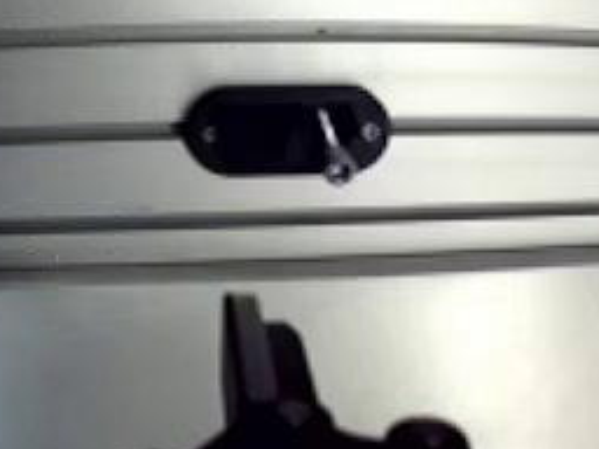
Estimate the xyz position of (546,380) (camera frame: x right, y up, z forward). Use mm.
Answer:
(156, -96, 540)

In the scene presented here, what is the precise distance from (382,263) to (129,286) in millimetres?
139

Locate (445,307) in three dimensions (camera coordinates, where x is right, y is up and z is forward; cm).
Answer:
(8.4, -4.7, 50.6)

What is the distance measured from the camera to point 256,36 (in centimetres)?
44.4

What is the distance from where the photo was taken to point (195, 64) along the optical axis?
0.44 meters

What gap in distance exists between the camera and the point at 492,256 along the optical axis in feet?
1.67

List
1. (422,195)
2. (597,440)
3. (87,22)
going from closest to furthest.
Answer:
(87,22) → (422,195) → (597,440)

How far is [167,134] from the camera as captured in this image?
1.493 feet

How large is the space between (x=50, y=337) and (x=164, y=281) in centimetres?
7.1

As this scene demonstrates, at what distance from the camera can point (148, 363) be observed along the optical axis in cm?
48.7

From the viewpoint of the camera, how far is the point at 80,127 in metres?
0.45

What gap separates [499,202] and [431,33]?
10.4cm

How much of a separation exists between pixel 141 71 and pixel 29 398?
0.643ft

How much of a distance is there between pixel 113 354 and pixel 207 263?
2.85 inches

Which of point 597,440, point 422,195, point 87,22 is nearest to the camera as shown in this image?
point 87,22

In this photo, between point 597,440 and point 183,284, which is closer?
point 183,284

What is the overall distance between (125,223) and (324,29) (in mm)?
145

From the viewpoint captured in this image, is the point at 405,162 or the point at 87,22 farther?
the point at 405,162

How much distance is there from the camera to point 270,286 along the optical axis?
1.579ft

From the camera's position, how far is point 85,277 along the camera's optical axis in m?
0.47

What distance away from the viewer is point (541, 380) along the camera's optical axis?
21.24 inches

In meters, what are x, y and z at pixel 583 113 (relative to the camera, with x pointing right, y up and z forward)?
(0.162, 0.062, 0.488)
